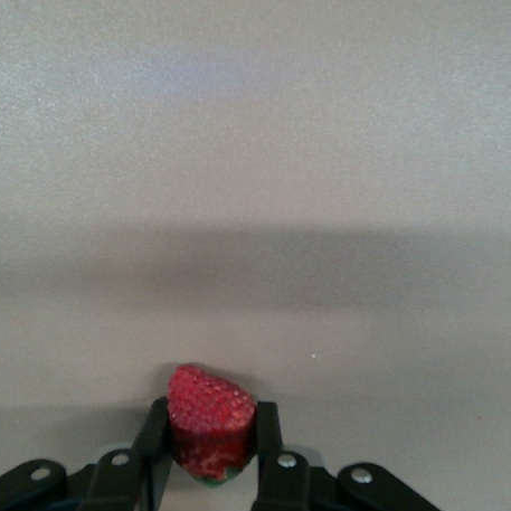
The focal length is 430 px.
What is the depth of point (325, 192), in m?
0.151
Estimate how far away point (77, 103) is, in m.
0.135
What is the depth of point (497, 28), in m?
0.147
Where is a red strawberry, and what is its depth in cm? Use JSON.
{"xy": [211, 410], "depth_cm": 13.9}
